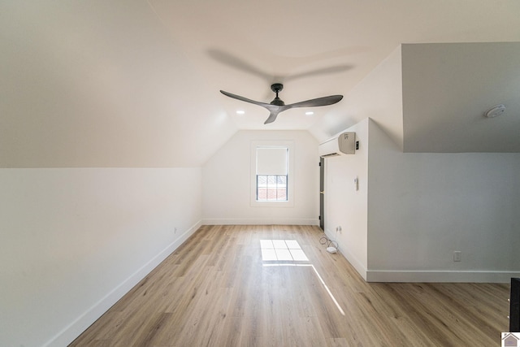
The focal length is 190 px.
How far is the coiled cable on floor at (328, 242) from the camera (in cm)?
379.9
